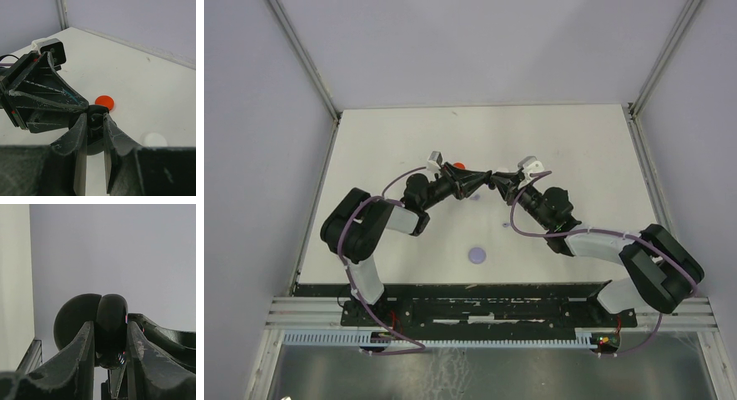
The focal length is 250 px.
Is the black charging case @ 112,322 nearer to the camera than point 1,358, or the other way round?
(A) point 1,358
(B) the black charging case @ 112,322
=> B
Depth to point 54,395, please.
(A) 3.7 centimeters
(B) 2.4 centimeters
=> A
If you stretched a string from point 117,255 straight to the black charging case @ 112,322, how long would it be?
(A) 96.6 centimeters
(B) 23.8 centimeters
(C) 38.0 centimeters
(D) 60.6 centimeters
=> D
From the camera, how far is point 45,262?
(A) 141.9 centimeters
(B) 72.9 centimeters
=> B
